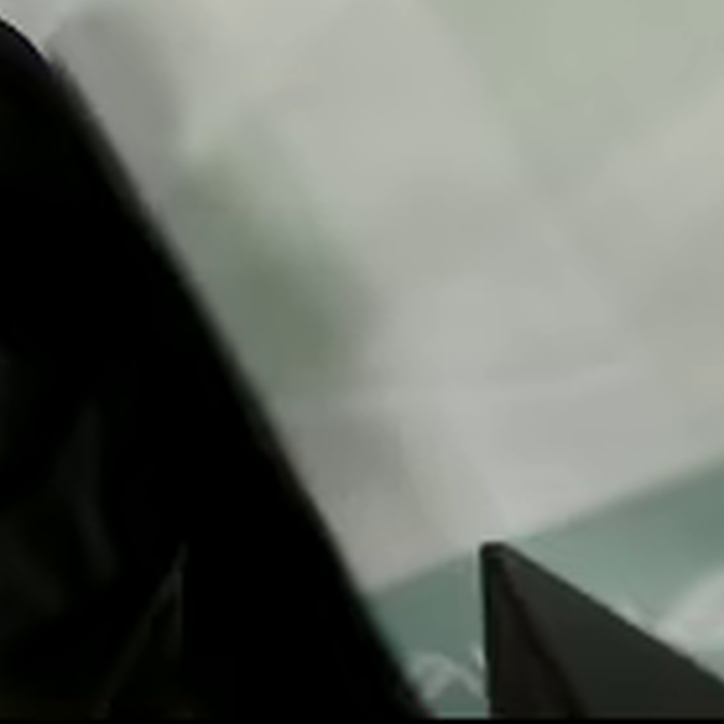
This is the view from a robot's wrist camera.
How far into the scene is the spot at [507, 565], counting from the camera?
Approx. 185 millimetres
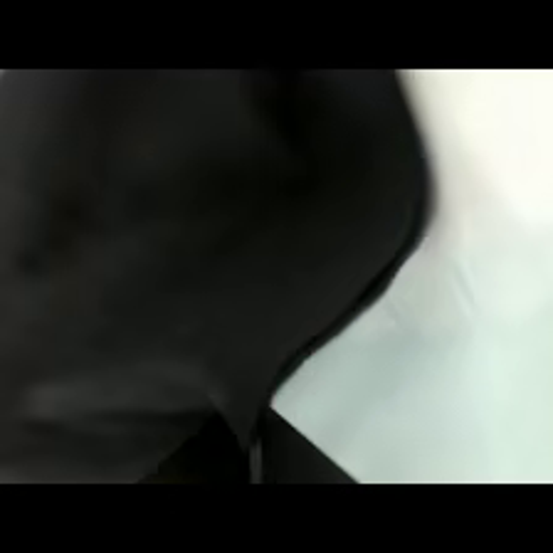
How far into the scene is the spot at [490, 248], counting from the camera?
Approx. 203 millimetres
